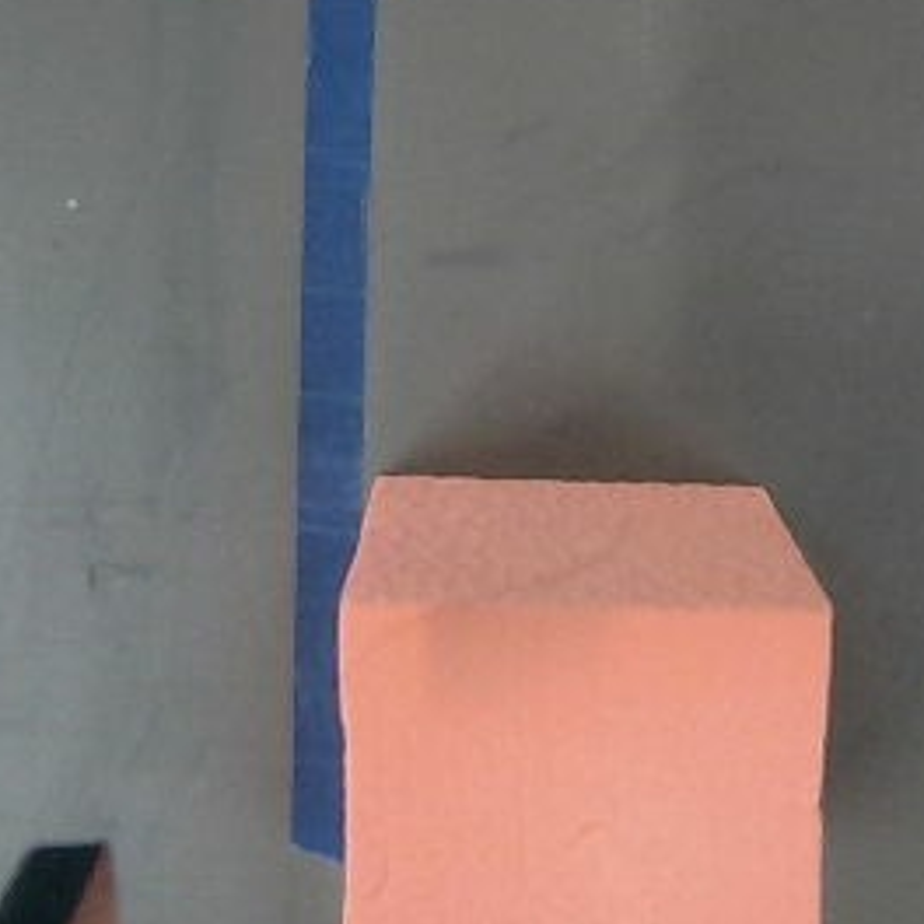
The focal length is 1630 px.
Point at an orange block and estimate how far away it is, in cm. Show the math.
Position in the image: (586, 666)
Edges: (348, 783), (817, 791)
Apparent span = sqrt((817 - 348)**2 + (791 - 783)**2) = 469 px
Actual span ~ 5.6 cm
Distance from the camera = focal length * actual span / apparent span = 1630 * 5.6 / 469 = 19.5 cm
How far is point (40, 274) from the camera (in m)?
0.247
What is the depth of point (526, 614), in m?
0.192
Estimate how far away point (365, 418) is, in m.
0.249
